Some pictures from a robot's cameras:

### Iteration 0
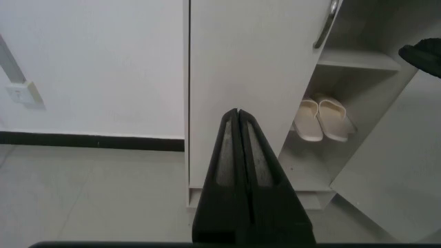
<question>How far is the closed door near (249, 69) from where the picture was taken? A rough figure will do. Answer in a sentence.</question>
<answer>The z-distance from the camera to the closed door near (249, 69) is 12 inches.</answer>

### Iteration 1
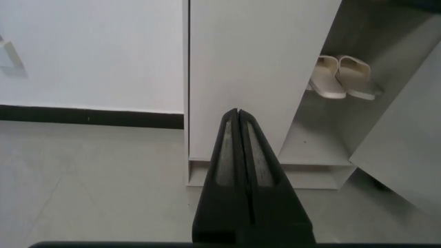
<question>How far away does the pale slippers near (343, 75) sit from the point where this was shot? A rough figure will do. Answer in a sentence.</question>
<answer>The pale slippers near (343, 75) appear at a camera distance of 16 inches.</answer>

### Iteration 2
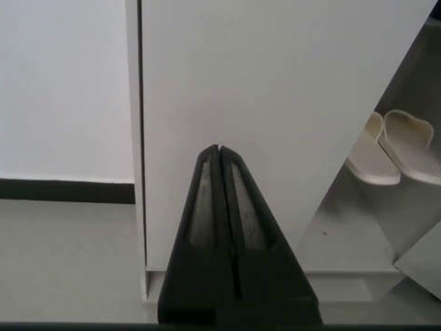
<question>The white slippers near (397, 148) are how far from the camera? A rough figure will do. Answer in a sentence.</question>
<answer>The z-distance from the camera to the white slippers near (397, 148) is 14 inches.</answer>
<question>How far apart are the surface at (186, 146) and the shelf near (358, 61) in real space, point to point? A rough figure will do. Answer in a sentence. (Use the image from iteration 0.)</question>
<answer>The estimated distance from the shelf near (358, 61) to the surface at (186, 146) is 12 inches.</answer>
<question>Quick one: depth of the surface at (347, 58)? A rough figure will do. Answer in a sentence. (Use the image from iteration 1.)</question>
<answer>Relative to the camera, the surface at (347, 58) sits at a depth of 16 inches.</answer>
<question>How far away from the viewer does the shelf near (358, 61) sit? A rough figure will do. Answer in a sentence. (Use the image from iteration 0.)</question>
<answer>The camera sees the shelf near (358, 61) at a depth of 15 inches.</answer>
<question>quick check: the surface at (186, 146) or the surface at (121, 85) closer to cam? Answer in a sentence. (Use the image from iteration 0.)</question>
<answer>In the depth comparison of the surface at (186, 146) and the surface at (121, 85), the closer one is the surface at (186, 146).</answer>
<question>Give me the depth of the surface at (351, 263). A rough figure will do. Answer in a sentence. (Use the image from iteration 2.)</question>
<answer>The surface at (351, 263) lies at roughly 16 inches from the camera.</answer>
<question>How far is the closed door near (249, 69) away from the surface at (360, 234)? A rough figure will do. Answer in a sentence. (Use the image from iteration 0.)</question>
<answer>The vector from the closed door near (249, 69) to the surface at (360, 234) has a length of 21 inches.</answer>
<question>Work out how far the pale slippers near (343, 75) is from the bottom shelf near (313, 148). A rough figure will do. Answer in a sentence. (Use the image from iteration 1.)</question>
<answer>The distance separating the pale slippers near (343, 75) and the bottom shelf near (313, 148) is roughly 6 inches.</answer>
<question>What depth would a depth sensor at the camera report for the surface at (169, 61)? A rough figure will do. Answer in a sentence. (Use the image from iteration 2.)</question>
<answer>The camera's distance to the surface at (169, 61) comes out to 7 inches.</answer>
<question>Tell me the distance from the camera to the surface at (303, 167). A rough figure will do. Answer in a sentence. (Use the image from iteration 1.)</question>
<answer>The camera's distance to the surface at (303, 167) comes out to 22 inches.</answer>
